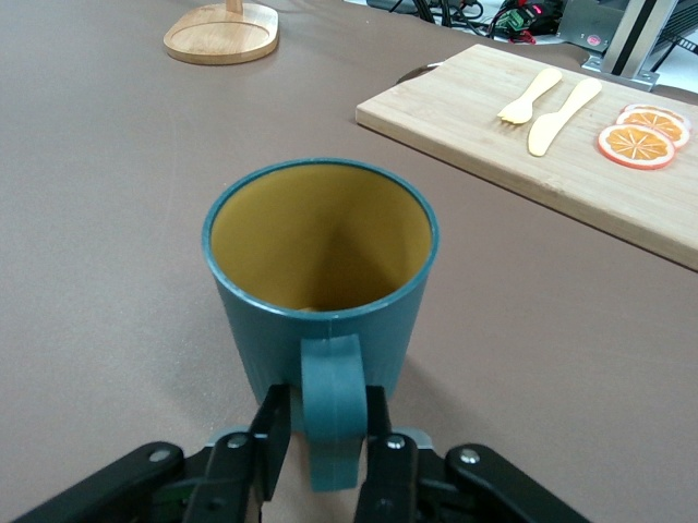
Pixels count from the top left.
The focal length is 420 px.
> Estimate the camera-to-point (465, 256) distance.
0.28m.
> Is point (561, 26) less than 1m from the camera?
Yep.
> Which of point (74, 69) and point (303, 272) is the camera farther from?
Point (74, 69).
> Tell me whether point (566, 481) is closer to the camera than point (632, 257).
Yep.
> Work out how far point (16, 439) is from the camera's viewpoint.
0.19m.
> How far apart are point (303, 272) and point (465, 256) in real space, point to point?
0.12m.
